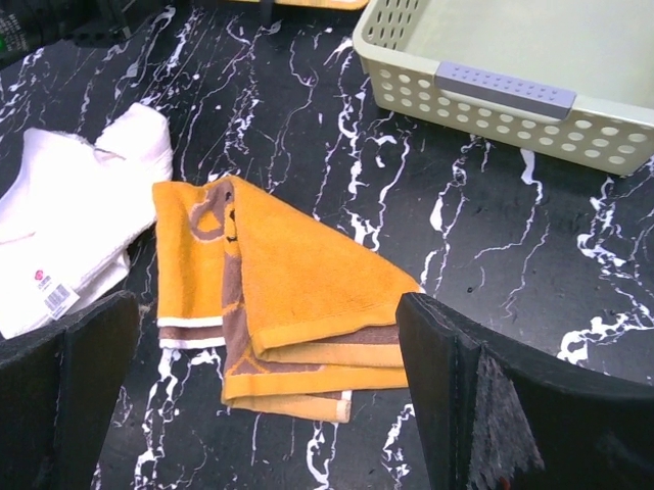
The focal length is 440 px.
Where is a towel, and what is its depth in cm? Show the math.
Position in the image: (276, 290)
Edges: (263, 410), (291, 206)
Apparent size = √((291 − 263)² + (410 − 206)²) = 206 px
True size ≈ 15.2 cm
Distance from the camera = focal length × true size / apparent size = 440 × 15.2 / 206 = 32.5 cm
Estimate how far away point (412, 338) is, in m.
0.133
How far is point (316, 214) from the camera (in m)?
0.359
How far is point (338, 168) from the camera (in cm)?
36.6
